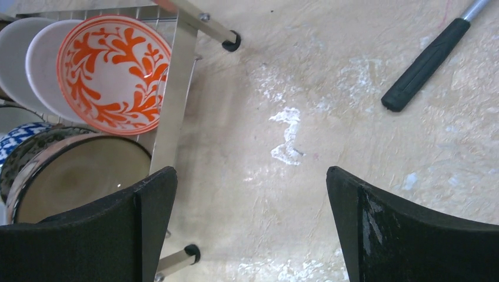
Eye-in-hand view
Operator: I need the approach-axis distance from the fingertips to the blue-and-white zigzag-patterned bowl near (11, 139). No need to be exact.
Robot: The forward offset of the blue-and-white zigzag-patterned bowl near (11, 139) from the gripper's fingertips along the tool axis is 11 cm.
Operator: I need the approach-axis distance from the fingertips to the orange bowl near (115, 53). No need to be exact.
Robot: The forward offset of the orange bowl near (115, 53) from the gripper's fingertips along the tool axis is 16 cm.
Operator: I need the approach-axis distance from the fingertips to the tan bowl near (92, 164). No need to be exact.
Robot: The forward offset of the tan bowl near (92, 164) from the gripper's fingertips along the tool axis is 6 cm.
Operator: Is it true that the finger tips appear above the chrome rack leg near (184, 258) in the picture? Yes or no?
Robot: Yes.
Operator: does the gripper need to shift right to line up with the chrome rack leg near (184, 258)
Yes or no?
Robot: no
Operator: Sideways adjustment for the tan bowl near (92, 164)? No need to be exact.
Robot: In the left-right direction, the tan bowl near (92, 164) is displaced from the claw by 16 cm left.
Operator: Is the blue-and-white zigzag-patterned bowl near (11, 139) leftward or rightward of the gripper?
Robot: In the photo, the blue-and-white zigzag-patterned bowl near (11, 139) is found to the left of the gripper.
